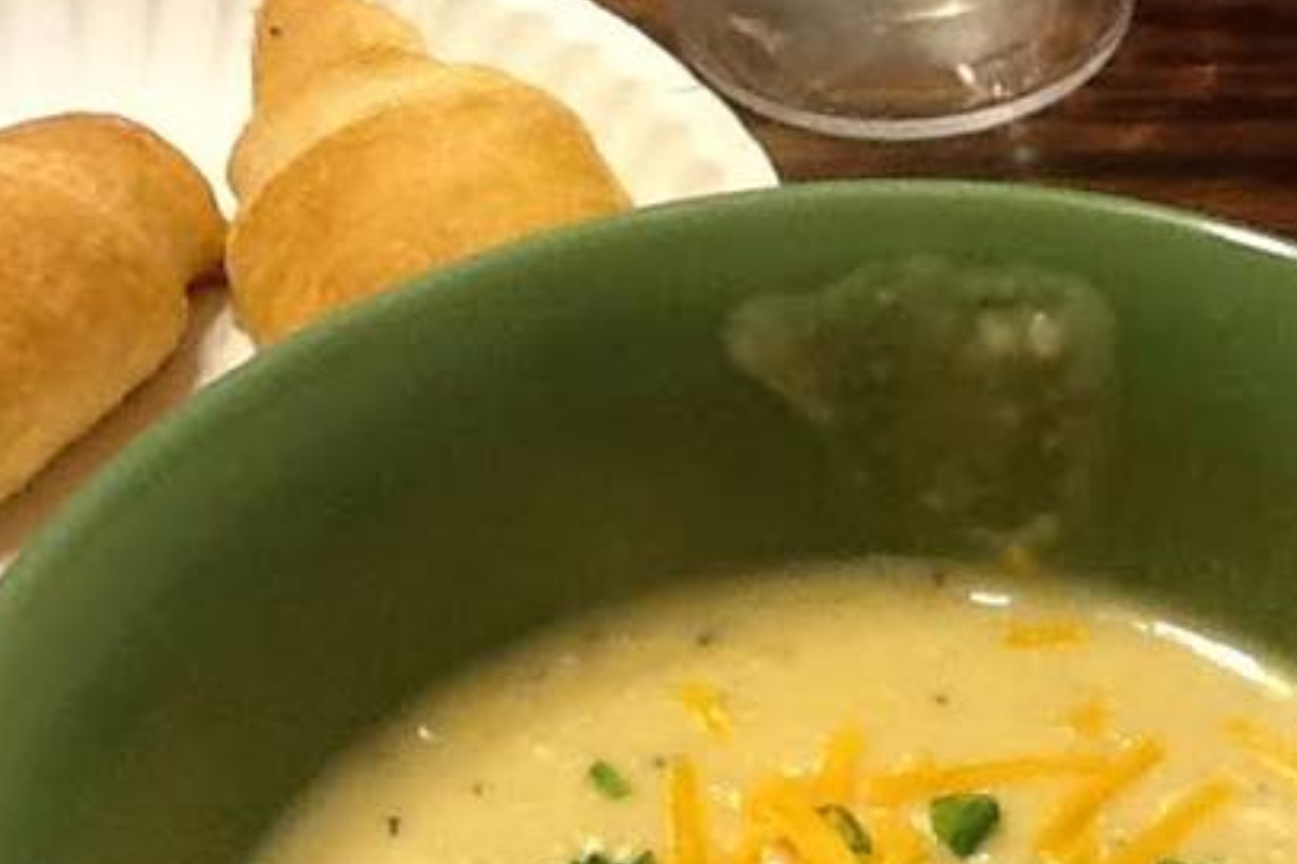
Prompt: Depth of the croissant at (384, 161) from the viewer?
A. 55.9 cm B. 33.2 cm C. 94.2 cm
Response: A

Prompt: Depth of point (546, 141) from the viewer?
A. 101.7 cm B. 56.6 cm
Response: B

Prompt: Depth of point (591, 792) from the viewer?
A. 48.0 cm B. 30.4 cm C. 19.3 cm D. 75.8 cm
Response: A

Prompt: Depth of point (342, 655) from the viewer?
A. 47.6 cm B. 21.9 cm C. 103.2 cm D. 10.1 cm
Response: A

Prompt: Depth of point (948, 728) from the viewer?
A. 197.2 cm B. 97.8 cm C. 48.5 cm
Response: C

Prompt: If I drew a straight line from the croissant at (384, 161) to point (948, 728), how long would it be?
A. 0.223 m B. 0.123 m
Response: B

